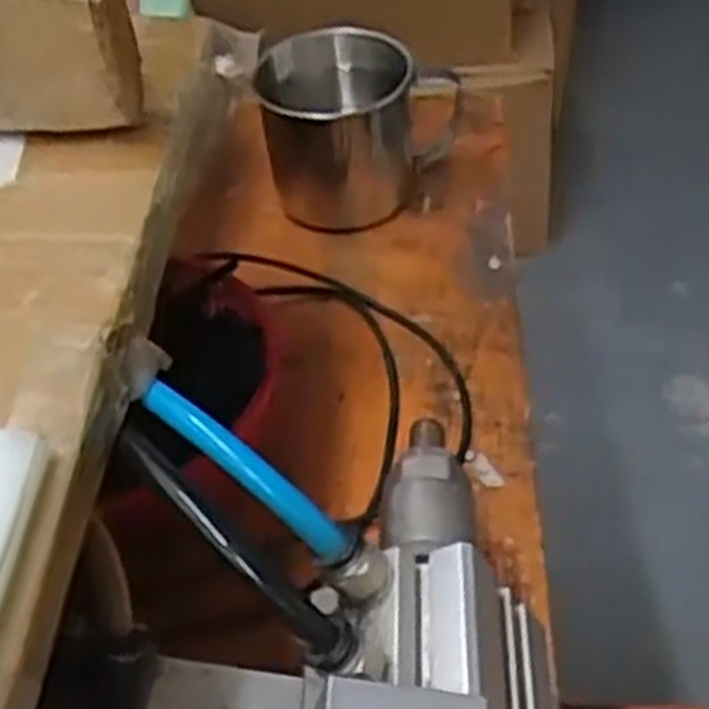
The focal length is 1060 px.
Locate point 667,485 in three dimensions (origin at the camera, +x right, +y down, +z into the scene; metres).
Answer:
(0.426, 0.177, 1.409)

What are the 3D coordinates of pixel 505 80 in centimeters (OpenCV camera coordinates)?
(20.6, -37.1, 146.2)

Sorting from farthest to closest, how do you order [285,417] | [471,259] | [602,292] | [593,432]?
[602,292] → [593,432] → [471,259] → [285,417]

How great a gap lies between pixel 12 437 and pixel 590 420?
1.24 m

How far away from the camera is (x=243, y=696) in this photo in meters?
0.29

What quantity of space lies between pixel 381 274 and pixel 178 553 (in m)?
0.18

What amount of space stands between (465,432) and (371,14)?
134.5 cm

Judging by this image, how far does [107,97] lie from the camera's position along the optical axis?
309 mm

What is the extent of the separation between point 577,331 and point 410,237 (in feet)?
3.60

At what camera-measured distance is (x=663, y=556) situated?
56.88 inches

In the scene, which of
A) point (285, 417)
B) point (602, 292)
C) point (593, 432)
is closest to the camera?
point (285, 417)

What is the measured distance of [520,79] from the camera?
4.881ft

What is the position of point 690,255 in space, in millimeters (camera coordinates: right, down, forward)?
(578, -171, 1808)

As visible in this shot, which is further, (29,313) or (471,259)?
(471,259)

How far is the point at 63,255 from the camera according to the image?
28.4 cm

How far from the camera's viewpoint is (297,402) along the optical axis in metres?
0.43

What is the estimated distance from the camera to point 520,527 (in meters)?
0.39

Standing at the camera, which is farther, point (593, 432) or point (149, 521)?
point (593, 432)

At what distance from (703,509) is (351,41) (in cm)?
108.5

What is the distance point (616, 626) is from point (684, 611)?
0.10 meters

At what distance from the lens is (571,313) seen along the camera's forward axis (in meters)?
1.57

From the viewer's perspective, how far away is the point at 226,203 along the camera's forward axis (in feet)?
1.81

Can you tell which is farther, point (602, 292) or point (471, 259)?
point (602, 292)
